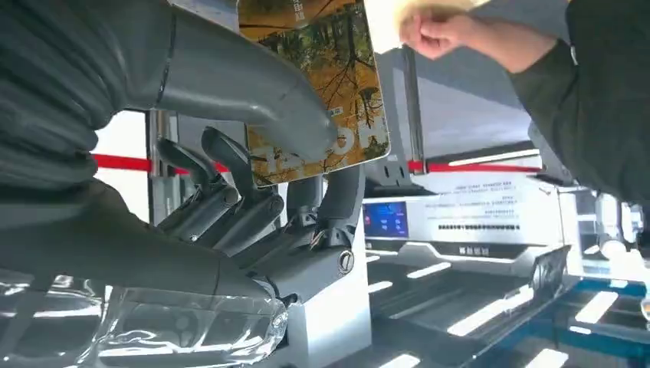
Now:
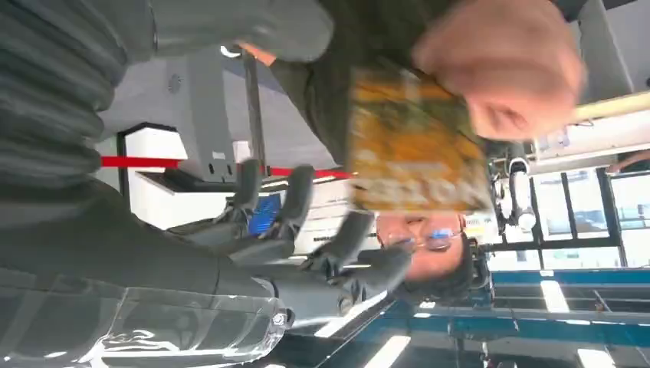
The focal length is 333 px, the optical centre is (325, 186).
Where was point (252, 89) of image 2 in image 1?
[412, 82]
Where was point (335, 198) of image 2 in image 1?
[465, 185]
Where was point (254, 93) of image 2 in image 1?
[413, 86]
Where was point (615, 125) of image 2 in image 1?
out of view
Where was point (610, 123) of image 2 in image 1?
out of view
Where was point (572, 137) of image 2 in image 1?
out of view
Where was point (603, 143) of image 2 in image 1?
out of view
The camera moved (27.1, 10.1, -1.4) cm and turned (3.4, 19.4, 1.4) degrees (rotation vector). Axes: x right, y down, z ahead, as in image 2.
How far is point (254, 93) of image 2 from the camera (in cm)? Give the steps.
Same point in image 1: (413, 86)
Lens distortion: small
Without the rotation = (413, 86) rotated by (-3.4, -19.4, -1.4) degrees = (296, 109)
Disparity in x = 296 − 254 = 42 px
Pixels from centre = 296 − 325 = -29 px
Depth = (focal length × move right − pixels from centre × move ahead) ÷ disparity = (333 × 27.1 − (-29) × (-1.4)) ÷ 42 = (9024.3 − 40.6) ÷ 42 = 8983.7 ÷ 42 = 213.9 cm
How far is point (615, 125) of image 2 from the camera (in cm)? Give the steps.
Same point in image 1: out of view, so can't triangulate
Depth by eye ≈ 212.7 cm
